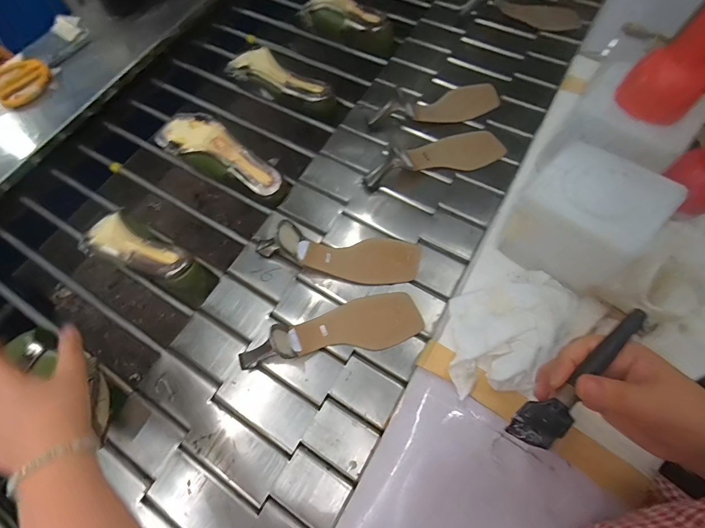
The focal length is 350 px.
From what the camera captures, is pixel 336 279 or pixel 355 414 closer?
pixel 355 414

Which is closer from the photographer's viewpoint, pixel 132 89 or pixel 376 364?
pixel 376 364

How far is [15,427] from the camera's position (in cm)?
28.4

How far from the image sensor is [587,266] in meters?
0.366

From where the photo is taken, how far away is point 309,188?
57.5cm

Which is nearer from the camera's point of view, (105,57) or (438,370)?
(438,370)

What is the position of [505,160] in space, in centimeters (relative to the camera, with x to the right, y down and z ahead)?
(24.9, -16.8, 57.0)

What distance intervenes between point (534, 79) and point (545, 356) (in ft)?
1.724

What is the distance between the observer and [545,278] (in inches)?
15.95

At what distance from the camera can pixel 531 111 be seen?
0.598 meters

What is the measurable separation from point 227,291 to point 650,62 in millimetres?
558

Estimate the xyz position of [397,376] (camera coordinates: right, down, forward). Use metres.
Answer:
(0.058, 0.146, 0.451)

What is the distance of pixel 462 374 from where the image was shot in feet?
1.257

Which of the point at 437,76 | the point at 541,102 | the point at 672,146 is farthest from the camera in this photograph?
the point at 437,76

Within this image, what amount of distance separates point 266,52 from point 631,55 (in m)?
0.634

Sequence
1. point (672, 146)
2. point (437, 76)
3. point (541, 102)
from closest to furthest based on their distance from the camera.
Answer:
point (672, 146), point (541, 102), point (437, 76)

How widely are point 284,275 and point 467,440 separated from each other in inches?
12.37

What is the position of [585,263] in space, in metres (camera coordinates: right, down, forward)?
(0.243, -0.001, 0.365)

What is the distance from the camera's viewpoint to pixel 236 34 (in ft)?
2.420

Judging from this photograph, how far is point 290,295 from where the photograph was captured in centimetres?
50.5

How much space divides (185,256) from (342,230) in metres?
0.227

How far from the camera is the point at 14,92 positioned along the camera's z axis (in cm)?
64.3

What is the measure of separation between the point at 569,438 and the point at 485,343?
0.431ft
